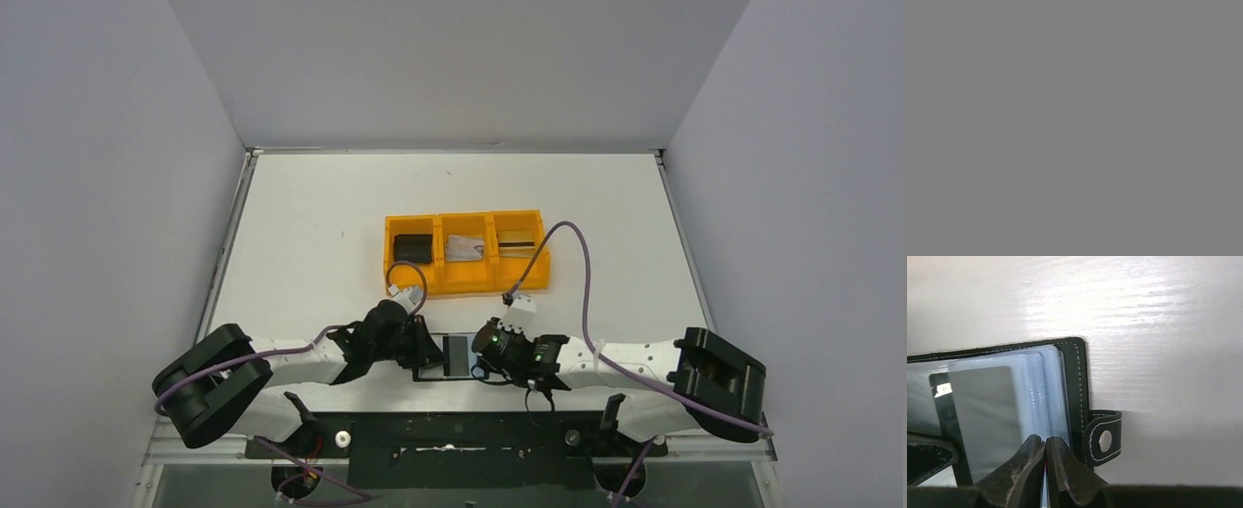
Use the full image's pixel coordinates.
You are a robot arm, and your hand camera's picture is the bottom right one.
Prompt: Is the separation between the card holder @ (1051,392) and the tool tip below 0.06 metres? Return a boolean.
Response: true

